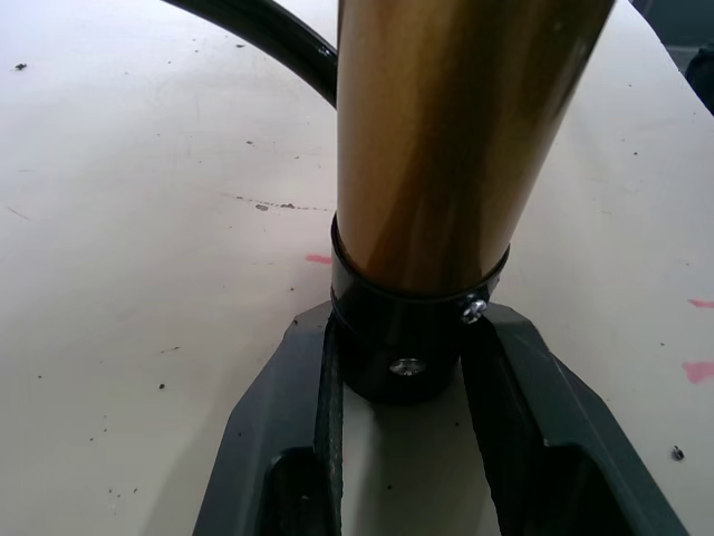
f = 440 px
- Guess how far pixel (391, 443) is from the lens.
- Estimated at 8.9 centimetres.
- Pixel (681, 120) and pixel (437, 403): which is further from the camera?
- Pixel (681, 120) lies farther out.
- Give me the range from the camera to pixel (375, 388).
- It's about 8.7 centimetres away.
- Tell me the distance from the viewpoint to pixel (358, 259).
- It's roughly 6.8 centimetres from the lens.
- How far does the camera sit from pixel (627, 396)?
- Roughly 9.8 centimetres.
